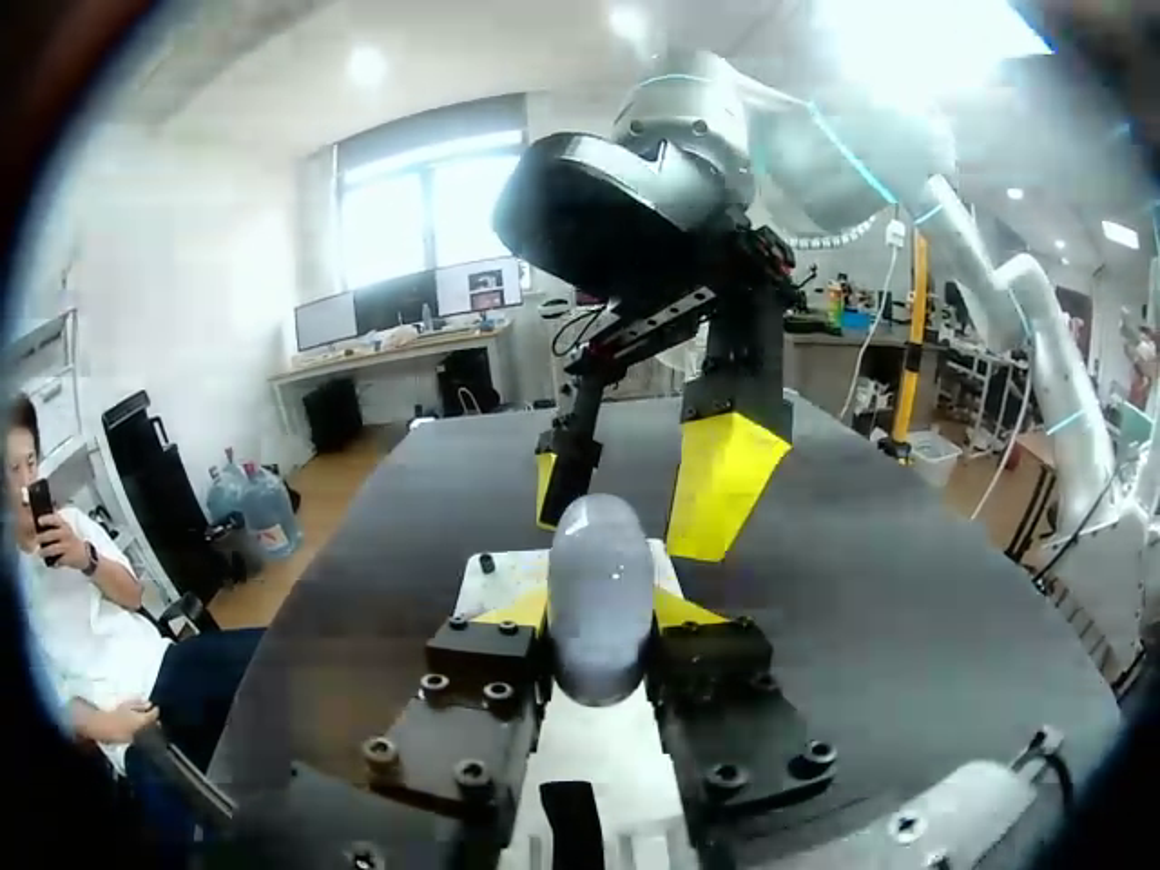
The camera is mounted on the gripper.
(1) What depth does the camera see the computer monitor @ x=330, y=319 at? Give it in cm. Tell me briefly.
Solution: From where the picture was taken, the computer monitor @ x=330, y=319 is about 208.2 cm away.
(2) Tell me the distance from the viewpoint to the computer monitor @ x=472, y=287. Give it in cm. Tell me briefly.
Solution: From where the picture was taken, the computer monitor @ x=472, y=287 is about 217.3 cm away.
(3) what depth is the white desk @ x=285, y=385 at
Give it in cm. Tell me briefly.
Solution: From the viewpoint of this photo, the white desk @ x=285, y=385 is 203.0 cm away.
